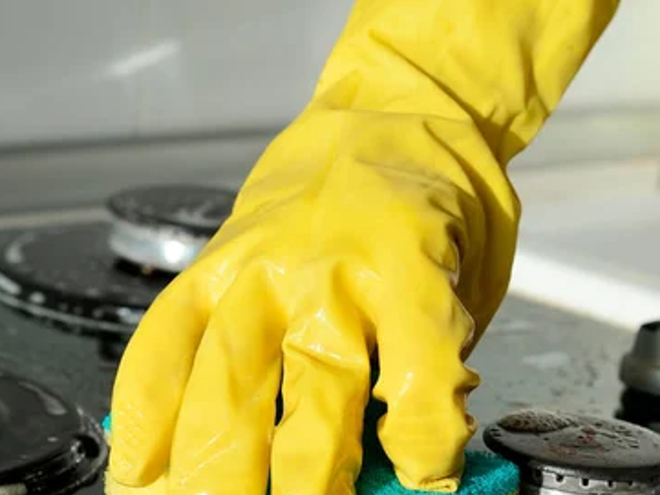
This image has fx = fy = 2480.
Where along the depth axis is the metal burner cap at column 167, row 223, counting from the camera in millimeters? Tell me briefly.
Roughly 1007 mm.
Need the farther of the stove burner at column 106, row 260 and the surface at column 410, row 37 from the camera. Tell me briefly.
The stove burner at column 106, row 260, I'd say.
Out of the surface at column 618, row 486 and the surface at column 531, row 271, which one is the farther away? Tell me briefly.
The surface at column 531, row 271 is the farther one.
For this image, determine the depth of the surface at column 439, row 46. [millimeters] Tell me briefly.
I'd say 798 mm.
